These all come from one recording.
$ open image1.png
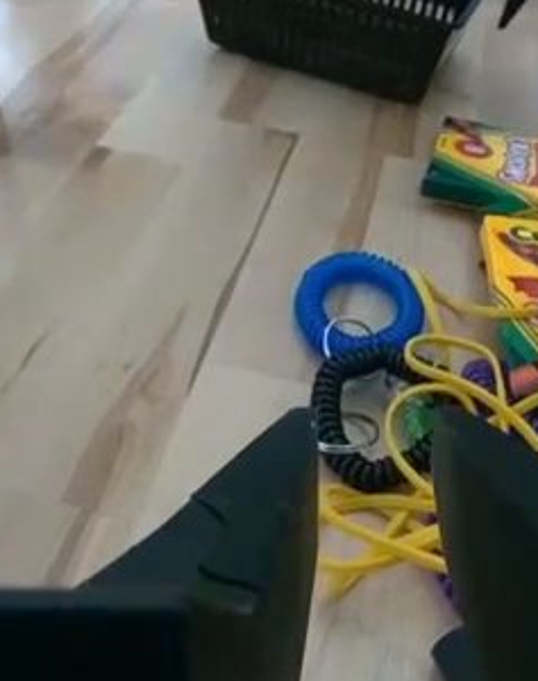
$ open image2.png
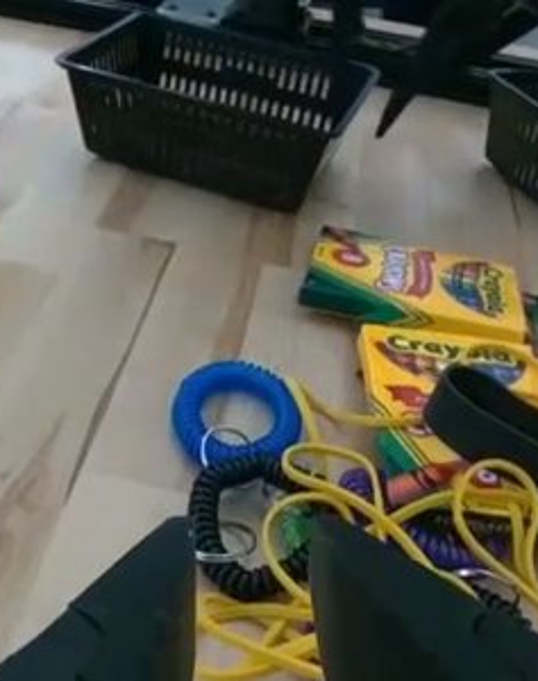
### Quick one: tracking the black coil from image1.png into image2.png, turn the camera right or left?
left

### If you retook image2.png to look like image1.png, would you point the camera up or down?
down

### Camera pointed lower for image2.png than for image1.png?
no

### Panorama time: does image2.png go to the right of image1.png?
yes

